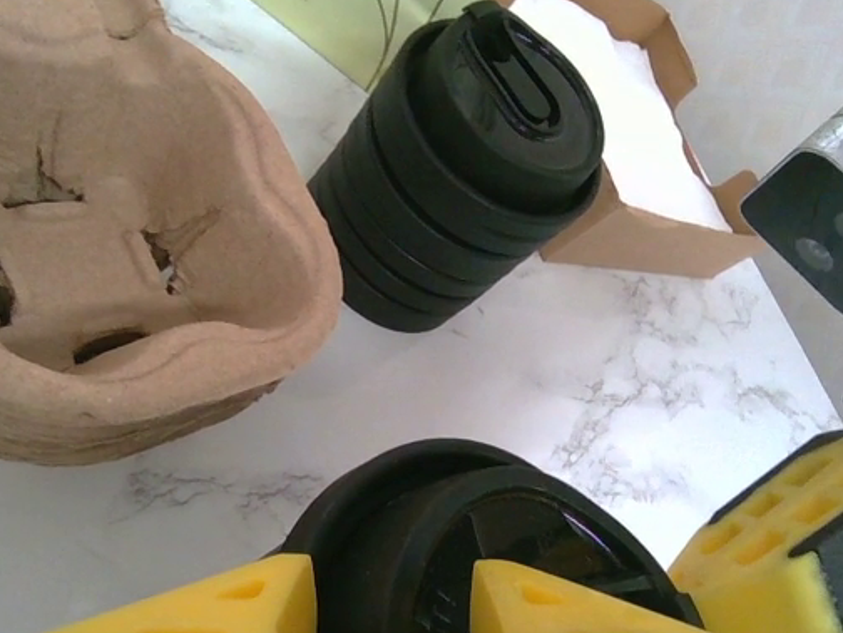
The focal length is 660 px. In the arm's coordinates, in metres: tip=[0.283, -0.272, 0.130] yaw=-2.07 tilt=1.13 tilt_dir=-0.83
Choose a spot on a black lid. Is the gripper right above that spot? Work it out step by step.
Black lid: pixel (526, 550)
Where the gripper would land: (395, 591)
Offset right in the picture ≈ 0.027 m
Offset up in the picture ≈ 0.011 m
Picture right, in the arm's axes = (cos(yaw), sin(yaw)) = (cos(-2.07), sin(-2.07)) = (-0.479, -0.878)
Picture up, in the arm's axes = (-sin(yaw), cos(yaw)) = (0.878, -0.479)
Move = offset right × picture right + offset up × picture up = 0.027 × (-0.479, -0.878) + 0.011 × (0.878, -0.479) = (-0.003, -0.029) m
New position = tip + move = (0.283, -0.272) + (-0.003, -0.029) = (0.280, -0.301) m
Distance to move = √((-0.003)² + (-0.029)²) = 0.029 m
Lined up (within 0.02 m)? 0.029 ≥ 0.02, so no
